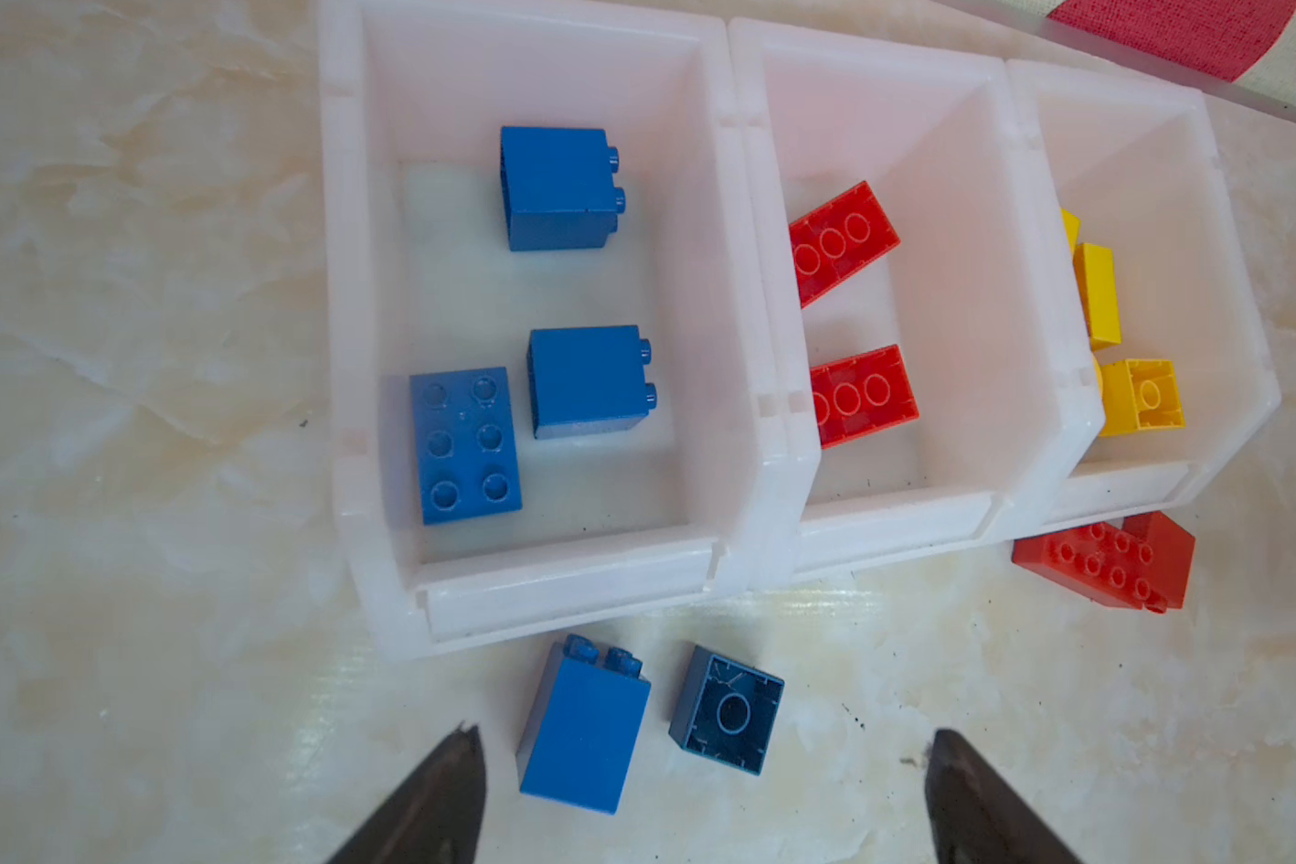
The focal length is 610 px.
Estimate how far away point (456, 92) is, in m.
0.204
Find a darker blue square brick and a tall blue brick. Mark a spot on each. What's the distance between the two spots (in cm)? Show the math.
Darker blue square brick: at (728, 711), depth ≈ 22.6 cm
Tall blue brick: at (586, 740), depth ≈ 19.4 cm
Gap in the image plane ≈ 4.7 cm
Depth gap = 22.6 - 19.4 = 3.2 cm
Distance = √(gap in the image plane² + depth gap²) = √(4.7² + 3.2²) = 5.7 cm
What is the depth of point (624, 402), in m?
0.214
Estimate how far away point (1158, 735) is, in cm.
30.6
